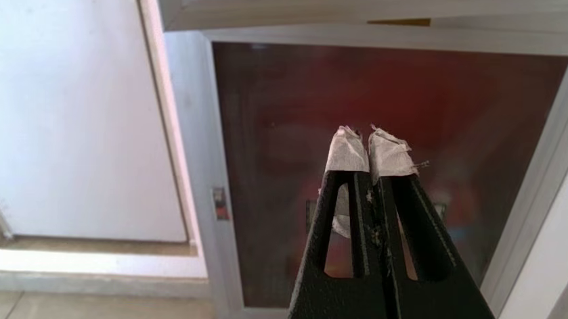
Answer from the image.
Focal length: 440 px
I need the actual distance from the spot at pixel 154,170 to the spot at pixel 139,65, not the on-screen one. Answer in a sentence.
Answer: They're about 29.1 cm apart.
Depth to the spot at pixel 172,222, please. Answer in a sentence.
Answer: I'd estimate 126.3 cm.
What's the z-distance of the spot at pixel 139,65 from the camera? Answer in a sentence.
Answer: The spot at pixel 139,65 sits about 97.7 cm away.
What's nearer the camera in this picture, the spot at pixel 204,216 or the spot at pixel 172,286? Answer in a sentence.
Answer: The spot at pixel 204,216 is closest.
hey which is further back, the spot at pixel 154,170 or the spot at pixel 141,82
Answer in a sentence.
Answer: My answer is the spot at pixel 154,170.
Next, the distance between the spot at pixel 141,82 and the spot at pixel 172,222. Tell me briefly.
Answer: 43.5 cm or so.
